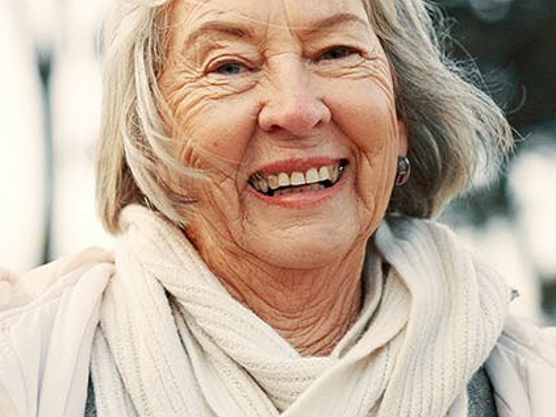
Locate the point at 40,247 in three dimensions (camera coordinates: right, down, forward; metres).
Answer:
(-1.66, 0.27, 11.14)

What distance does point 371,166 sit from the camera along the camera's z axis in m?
3.18

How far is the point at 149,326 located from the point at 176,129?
0.41 meters

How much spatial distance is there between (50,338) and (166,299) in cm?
25

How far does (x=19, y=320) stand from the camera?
2988 mm

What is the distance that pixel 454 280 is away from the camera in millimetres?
3282

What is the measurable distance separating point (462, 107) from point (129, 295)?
0.86 m

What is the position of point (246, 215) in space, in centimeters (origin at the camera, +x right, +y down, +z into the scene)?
(-6, 1, 315)

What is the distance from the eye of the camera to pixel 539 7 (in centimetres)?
1318

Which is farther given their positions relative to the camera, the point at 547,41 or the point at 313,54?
the point at 547,41

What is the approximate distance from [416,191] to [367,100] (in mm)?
455

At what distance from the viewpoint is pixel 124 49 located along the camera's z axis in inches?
128

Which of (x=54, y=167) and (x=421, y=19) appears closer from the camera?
(x=421, y=19)

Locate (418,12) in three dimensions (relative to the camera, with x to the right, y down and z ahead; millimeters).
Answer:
(300, -419, 3424)

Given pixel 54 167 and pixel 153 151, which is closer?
pixel 153 151

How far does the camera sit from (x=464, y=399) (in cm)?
307

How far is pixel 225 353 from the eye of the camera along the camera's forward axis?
121 inches

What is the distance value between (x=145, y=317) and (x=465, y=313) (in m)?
0.64

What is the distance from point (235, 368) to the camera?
3.04 metres

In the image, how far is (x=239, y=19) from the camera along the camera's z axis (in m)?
3.10

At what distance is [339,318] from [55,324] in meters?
0.61
